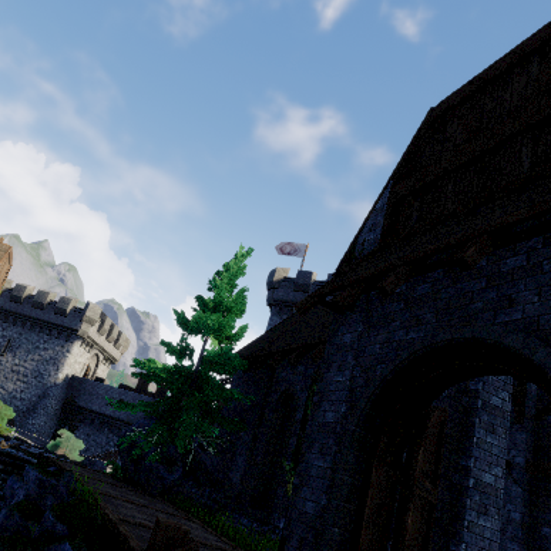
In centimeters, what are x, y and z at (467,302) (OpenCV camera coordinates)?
(259, 40, 666)

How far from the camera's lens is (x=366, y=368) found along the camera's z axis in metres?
7.83

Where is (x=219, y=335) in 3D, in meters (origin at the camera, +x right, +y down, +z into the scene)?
(-2.08, 2.25, 16.50)

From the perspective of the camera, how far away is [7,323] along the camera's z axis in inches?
1635

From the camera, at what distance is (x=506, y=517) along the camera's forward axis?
43.8ft

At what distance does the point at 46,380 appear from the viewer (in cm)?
3920

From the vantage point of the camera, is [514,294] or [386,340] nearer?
[514,294]

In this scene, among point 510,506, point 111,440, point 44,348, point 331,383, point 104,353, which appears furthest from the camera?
point 104,353

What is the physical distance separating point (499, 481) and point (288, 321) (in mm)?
12232

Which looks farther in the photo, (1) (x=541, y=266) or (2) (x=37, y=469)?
(2) (x=37, y=469)

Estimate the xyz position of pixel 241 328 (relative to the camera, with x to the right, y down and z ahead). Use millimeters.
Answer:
(-1347, 2055, 17165)

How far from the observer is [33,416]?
37409 millimetres

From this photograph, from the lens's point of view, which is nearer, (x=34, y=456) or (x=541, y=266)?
(x=541, y=266)

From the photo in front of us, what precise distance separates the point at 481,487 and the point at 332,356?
3605 mm

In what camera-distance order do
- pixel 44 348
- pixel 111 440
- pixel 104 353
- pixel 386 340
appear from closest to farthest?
1. pixel 386 340
2. pixel 111 440
3. pixel 44 348
4. pixel 104 353

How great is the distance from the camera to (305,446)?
818 centimetres

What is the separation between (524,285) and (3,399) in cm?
4417

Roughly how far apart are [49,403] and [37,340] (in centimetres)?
643

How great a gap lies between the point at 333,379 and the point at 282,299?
29997mm

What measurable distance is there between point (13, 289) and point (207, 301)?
114 ft

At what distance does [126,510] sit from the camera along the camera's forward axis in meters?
8.82

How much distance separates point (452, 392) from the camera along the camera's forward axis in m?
9.47

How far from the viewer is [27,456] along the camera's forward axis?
43.6ft
